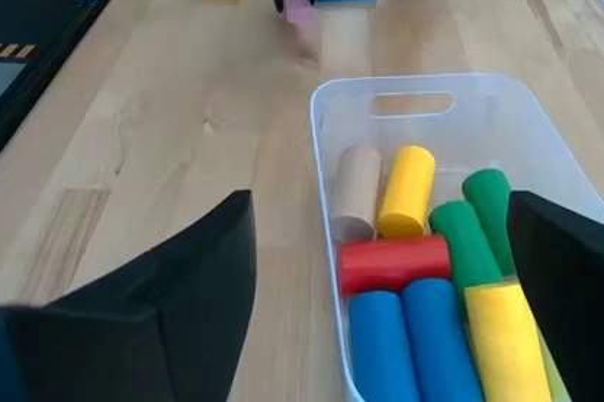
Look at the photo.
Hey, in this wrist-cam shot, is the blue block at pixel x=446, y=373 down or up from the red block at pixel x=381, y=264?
Down
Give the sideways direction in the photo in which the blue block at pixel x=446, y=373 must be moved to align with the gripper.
Left
